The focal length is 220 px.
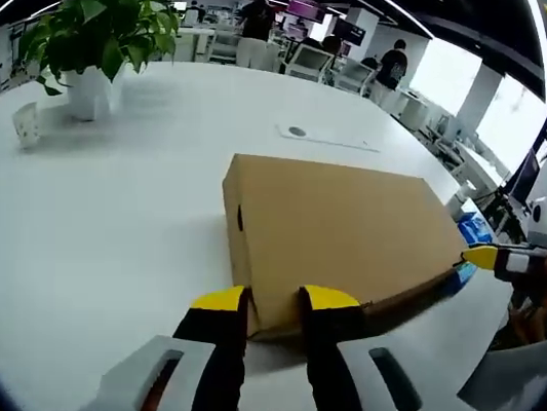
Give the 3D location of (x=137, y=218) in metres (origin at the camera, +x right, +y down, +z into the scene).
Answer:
(-0.163, 0.018, 0.222)

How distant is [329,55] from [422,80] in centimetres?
356.9

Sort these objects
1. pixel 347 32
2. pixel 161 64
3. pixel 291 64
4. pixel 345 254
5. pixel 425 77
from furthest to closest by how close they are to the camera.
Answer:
pixel 425 77, pixel 347 32, pixel 291 64, pixel 161 64, pixel 345 254

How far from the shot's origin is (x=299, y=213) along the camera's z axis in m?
0.16

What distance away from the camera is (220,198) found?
279 millimetres

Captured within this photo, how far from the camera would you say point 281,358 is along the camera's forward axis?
16.6cm

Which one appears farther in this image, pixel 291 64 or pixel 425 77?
pixel 425 77

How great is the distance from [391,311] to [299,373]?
0.14 meters

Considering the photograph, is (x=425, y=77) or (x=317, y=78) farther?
(x=425, y=77)

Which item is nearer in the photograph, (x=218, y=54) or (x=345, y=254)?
(x=345, y=254)

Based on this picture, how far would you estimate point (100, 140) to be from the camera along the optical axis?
0.29m

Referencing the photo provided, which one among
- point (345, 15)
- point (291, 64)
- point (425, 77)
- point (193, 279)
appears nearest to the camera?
point (193, 279)

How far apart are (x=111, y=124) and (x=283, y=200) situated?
1.335 ft

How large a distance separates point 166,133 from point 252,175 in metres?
0.27

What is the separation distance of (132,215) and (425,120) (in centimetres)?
505.3

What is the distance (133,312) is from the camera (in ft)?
0.51

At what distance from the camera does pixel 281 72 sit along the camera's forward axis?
2366mm

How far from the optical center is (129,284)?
17.1cm

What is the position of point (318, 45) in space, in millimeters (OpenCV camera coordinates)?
(525, -1851, 1987)

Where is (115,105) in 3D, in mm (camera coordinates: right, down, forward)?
(-363, -221, 357)

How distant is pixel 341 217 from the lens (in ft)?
0.55

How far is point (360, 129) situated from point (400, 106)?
14.224 ft

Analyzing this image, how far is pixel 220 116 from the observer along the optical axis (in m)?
0.43
